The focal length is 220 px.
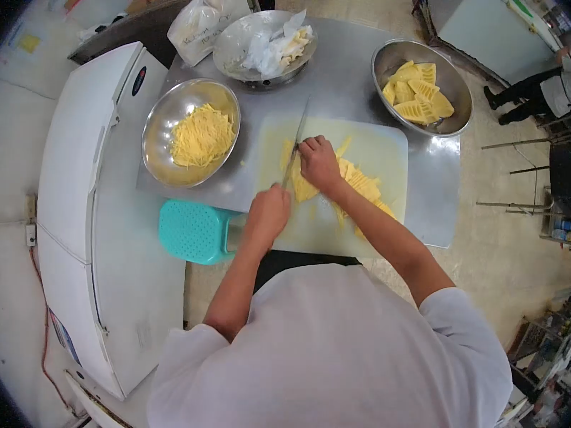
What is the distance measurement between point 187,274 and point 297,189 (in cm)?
128.2

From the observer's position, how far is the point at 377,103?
0.557 m

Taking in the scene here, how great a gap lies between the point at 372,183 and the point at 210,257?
2.299 feet

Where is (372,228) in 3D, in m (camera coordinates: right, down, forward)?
(0.164, 0.028, 0.391)

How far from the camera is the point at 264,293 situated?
16.57 inches

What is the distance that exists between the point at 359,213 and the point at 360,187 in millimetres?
111

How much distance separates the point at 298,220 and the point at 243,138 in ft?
0.910

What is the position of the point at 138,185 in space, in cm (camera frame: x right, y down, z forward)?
(-51.7, -9.8, 64.0)

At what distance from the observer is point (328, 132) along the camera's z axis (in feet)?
1.682

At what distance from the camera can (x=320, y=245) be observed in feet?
1.579

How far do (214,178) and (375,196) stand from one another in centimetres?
44.7

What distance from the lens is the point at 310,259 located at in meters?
0.476

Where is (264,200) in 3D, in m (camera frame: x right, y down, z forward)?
(-0.035, -0.022, 0.368)

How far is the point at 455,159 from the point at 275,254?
24.01 inches

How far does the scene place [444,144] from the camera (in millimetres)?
514

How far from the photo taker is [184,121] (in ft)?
1.777

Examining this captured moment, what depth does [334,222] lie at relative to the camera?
1.636 ft

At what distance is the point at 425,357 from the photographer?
15.1 cm
